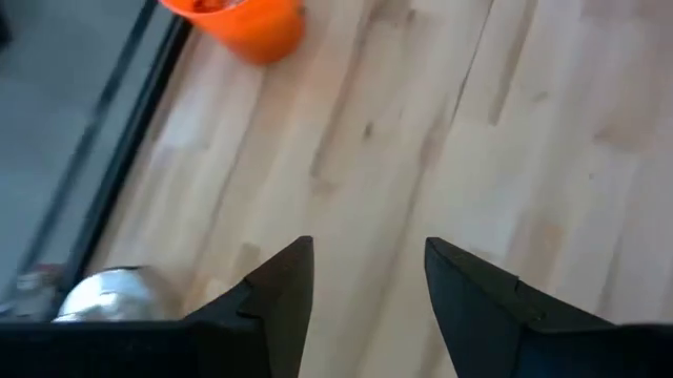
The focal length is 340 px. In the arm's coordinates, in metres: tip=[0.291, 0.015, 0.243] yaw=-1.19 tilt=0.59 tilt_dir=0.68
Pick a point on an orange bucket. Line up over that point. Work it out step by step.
Orange bucket: pixel (256, 25)
Spot straight below the gripper: (397, 260)
Offset right in the image ≈ -0.129 m
Offset up in the image ≈ 0.230 m
Image right, in the arm's axes = (cos(yaw), sin(yaw)) = (cos(-1.19), sin(-1.19)) = (0.372, -0.928)
Image up, in the arm's axes = (-sin(yaw), cos(yaw)) = (0.928, 0.372)
Move = offset right × image right + offset up × image up = -0.129 × (0.372, -0.928) + 0.230 × (0.928, 0.372) = (0.165, 0.205) m
Target = tip + move = (0.291, 0.015) + (0.165, 0.205) = (0.456, 0.220) m
Length of the move = √(0.165² + 0.205²) = 0.263 m
Lined up already (within 0.02 m)? 0.263 ≥ 0.02, so no
